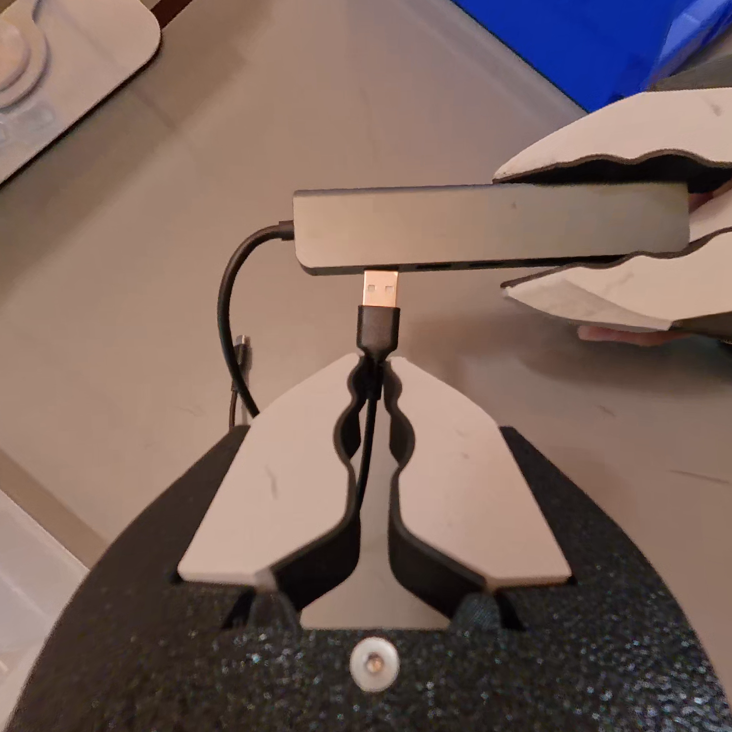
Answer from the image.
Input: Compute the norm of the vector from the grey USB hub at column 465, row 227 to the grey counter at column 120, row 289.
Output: 25.0 cm
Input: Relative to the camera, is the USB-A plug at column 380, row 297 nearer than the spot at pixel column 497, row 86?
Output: yes
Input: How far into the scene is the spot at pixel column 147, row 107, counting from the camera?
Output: 31.4 cm
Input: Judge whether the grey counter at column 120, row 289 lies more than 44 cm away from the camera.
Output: no
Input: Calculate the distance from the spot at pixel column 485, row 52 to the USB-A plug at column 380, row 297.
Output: 26.0 cm
